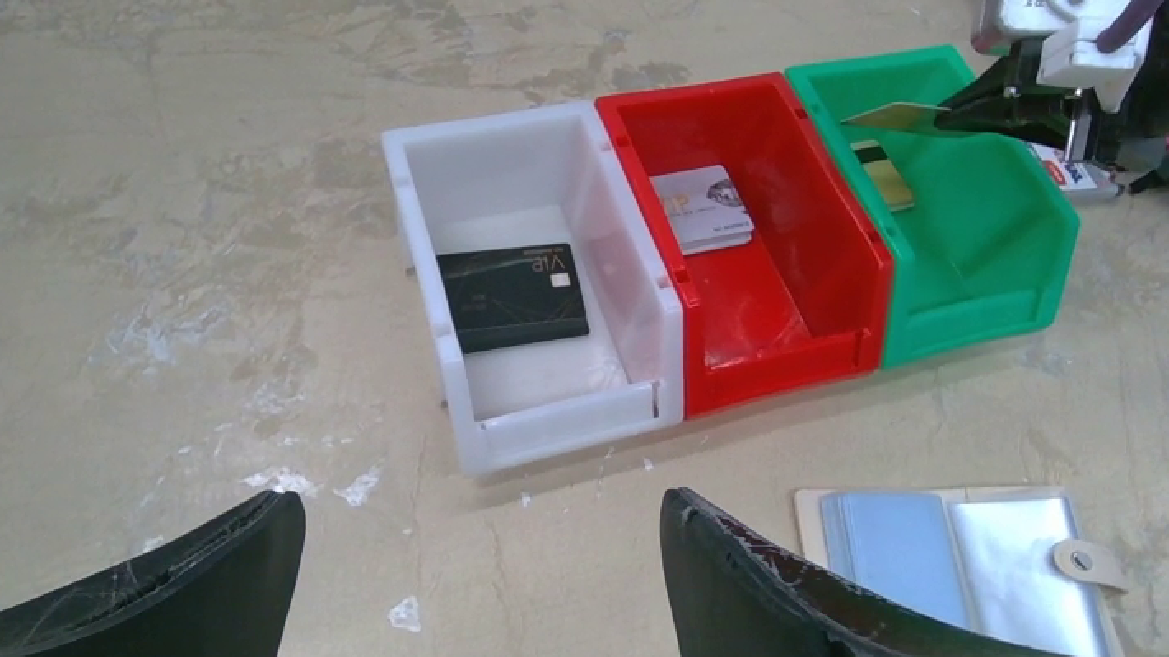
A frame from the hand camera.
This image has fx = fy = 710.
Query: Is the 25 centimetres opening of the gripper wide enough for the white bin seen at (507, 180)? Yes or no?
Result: Yes
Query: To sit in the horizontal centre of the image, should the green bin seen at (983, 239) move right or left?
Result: Left
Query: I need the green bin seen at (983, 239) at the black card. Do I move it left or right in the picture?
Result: Left
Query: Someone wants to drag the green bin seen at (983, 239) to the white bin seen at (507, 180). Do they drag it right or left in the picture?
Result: Left
